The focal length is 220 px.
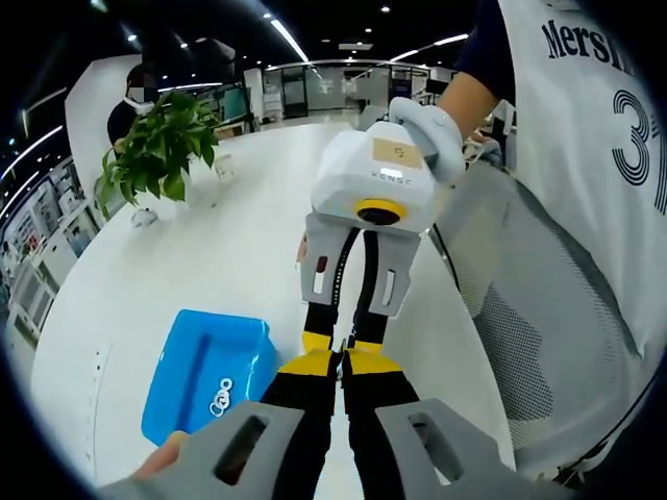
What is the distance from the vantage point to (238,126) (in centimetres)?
235.4

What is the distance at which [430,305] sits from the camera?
0.26m

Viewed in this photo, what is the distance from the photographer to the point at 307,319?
0.15 metres

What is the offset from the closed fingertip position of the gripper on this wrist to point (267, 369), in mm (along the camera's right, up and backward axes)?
(-75, -64, -78)

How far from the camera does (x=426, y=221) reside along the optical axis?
0.377 feet

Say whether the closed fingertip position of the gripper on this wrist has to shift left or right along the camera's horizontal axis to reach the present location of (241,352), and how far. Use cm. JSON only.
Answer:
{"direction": "left", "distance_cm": 11.6}

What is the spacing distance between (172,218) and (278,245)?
1.266ft

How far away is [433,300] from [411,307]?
1.34 inches

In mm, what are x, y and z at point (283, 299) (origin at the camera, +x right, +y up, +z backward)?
(-71, -66, -282)

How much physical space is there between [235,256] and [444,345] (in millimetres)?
345

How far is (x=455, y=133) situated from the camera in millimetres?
106

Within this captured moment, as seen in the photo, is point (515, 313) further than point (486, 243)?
No

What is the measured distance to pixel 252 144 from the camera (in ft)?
3.43

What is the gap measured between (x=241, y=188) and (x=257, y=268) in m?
0.35

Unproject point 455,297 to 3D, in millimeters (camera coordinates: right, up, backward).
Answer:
(163, -64, -264)

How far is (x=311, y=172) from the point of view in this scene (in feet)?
2.02

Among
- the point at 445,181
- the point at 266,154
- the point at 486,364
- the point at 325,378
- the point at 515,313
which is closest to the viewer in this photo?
the point at 325,378

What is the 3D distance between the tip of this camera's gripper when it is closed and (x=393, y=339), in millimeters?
137

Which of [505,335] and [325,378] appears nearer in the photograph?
[325,378]

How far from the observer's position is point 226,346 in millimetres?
224

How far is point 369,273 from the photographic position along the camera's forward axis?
0.16 metres

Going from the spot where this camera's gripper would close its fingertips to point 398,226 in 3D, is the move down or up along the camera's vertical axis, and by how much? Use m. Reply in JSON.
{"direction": "up", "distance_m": 0.073}

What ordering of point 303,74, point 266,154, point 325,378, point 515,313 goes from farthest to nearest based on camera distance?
point 303,74
point 266,154
point 515,313
point 325,378

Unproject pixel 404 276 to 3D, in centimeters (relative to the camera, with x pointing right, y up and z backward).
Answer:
(4.9, -1.9, -15.4)

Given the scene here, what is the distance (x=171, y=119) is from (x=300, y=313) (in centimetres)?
52.2

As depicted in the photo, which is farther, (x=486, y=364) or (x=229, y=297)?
(x=229, y=297)

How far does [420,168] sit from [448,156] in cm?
2.6
